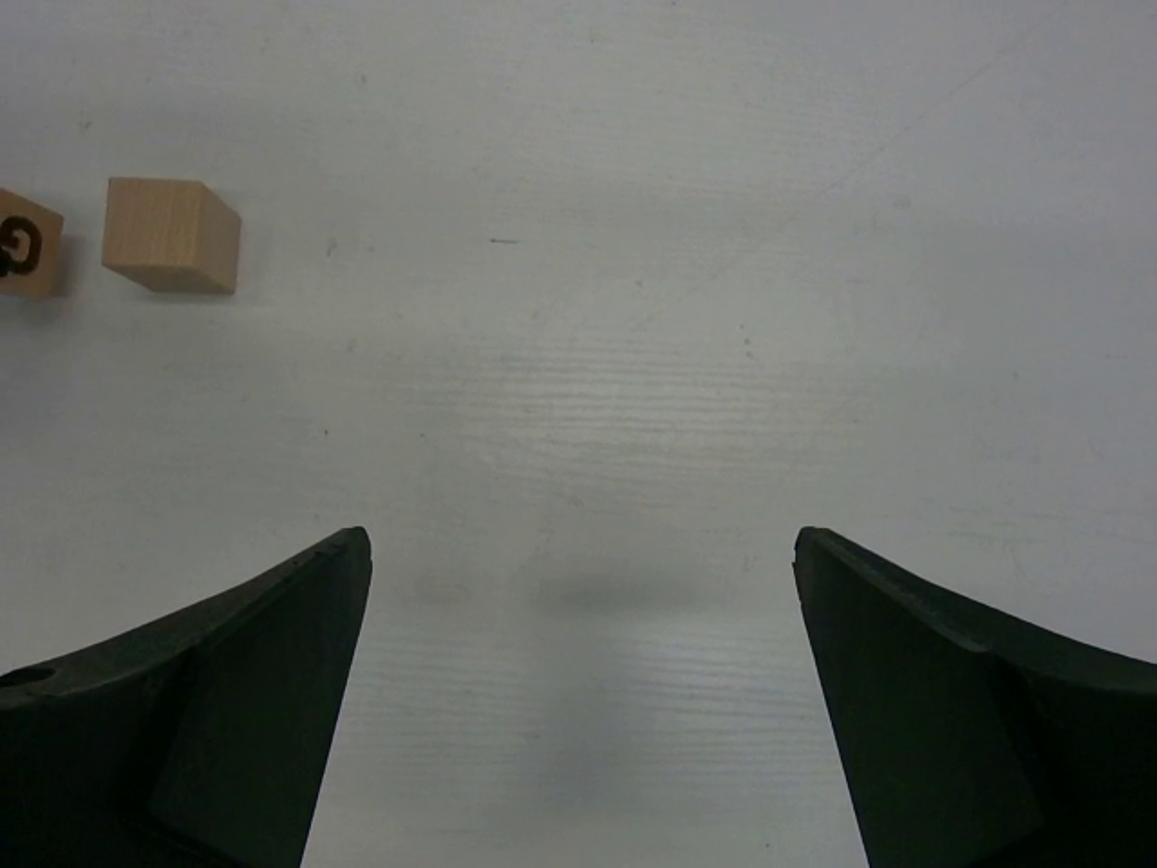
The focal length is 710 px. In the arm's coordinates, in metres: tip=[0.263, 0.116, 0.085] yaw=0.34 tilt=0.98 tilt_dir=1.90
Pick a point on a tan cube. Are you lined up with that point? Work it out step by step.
Tan cube: pixel (170, 234)
Where the gripper would land if it went straight down: (585, 526)
Error right in the image ≈ -0.135 m
Error up in the image ≈ 0.093 m
Image right, in the arm's axes = (cos(yaw), sin(yaw)) = (cos(0.34), sin(0.34)) = (0.943, 0.333)
Image up, in the arm's axes = (-sin(yaw), cos(yaw)) = (-0.333, 0.943)
Move = error right × image right + error up × image up = -0.135 × (0.943, 0.333) + 0.093 × (-0.333, 0.943) = (-0.158, 0.043) m
Goal = tip + move = (0.263, 0.116) + (-0.158, 0.043) = (0.105, 0.159) m
Length of the move = √((-0.158)² + 0.043²) = 0.164 m
Lined up (within 0.02 m)? 0.164 ≥ 0.02, so no
